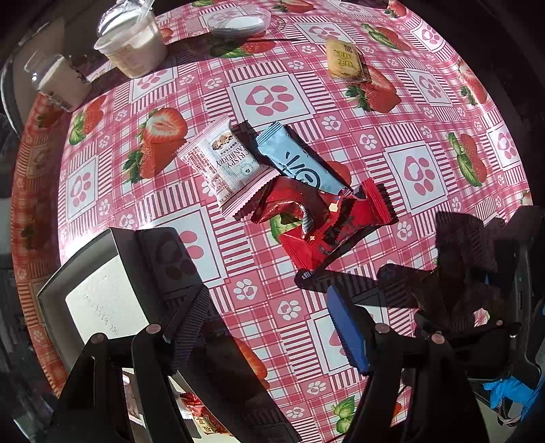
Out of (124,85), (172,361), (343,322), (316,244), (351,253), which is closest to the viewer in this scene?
(172,361)

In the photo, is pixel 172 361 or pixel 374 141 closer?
pixel 172 361

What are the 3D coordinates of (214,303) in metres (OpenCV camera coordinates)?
(-0.046, 0.061, 0.170)

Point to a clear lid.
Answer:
[235,22]

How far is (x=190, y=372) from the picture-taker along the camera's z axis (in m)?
0.141

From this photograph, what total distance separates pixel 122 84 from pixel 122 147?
130 mm

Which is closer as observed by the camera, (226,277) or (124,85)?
(226,277)

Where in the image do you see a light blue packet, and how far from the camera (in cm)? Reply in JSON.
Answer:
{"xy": [300, 159], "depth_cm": 16.3}

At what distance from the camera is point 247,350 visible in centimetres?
16.6

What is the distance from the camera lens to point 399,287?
16.6 cm

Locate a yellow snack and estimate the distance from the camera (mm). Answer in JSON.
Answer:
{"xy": [344, 59], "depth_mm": 171}

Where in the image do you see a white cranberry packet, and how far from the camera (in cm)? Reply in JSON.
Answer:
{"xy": [224, 163], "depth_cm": 15.9}

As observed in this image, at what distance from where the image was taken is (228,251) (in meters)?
0.173

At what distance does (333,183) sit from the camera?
16.3 cm

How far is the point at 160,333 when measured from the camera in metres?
0.070

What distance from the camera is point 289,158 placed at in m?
0.163

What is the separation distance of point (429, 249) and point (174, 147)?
274mm

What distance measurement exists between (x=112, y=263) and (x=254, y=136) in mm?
190

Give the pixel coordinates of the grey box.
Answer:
(85, 269)

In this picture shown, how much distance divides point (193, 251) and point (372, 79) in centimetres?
28.1

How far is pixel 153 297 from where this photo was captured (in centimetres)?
15.6

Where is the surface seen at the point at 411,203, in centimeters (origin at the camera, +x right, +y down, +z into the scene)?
(14.2, -2.8, 17.1)

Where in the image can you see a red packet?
(204,423)
